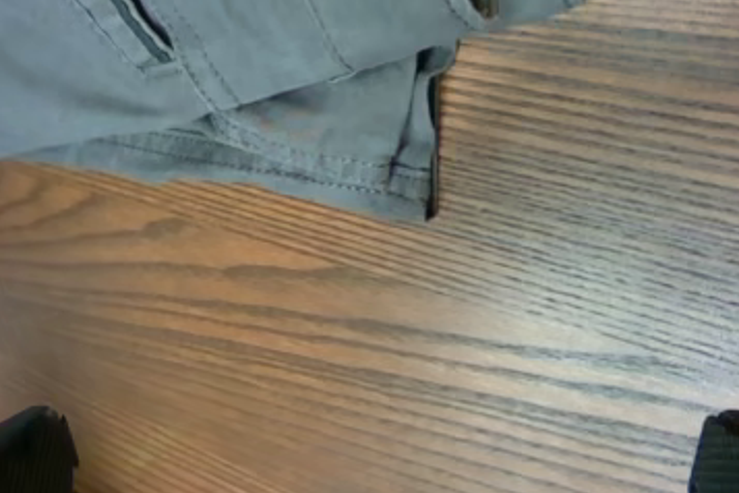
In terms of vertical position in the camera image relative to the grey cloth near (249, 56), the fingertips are further down.
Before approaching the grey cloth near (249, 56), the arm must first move 0.040 meters to the left and 0.027 meters up.
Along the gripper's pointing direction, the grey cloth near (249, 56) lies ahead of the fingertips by 0.125 meters.
